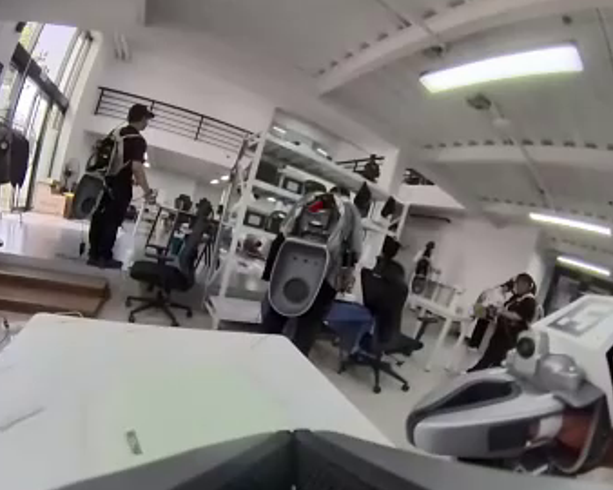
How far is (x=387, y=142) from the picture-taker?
373.0 cm

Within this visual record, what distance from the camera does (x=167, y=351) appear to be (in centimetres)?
53.3

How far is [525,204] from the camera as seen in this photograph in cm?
428.6

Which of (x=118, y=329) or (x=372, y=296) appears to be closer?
(x=118, y=329)

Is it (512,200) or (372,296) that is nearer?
(372,296)

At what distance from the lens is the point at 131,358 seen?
1.494 feet

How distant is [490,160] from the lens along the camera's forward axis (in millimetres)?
3158

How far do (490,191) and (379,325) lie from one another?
3870 millimetres

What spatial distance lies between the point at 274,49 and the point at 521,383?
3378mm

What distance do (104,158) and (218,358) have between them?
8.728 feet

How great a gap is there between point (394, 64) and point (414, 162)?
1.890m

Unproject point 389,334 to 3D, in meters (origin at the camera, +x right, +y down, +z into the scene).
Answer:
(0.692, 0.723, 2.132)

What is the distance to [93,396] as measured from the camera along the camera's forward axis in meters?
0.316

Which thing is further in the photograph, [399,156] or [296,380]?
[399,156]

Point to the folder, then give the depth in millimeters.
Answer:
(182, 389), 422 millimeters

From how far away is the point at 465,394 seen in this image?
0.182m

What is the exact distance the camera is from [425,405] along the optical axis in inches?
6.92

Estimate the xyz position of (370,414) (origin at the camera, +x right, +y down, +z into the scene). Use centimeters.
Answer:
(50.2, 123.9, 175.7)
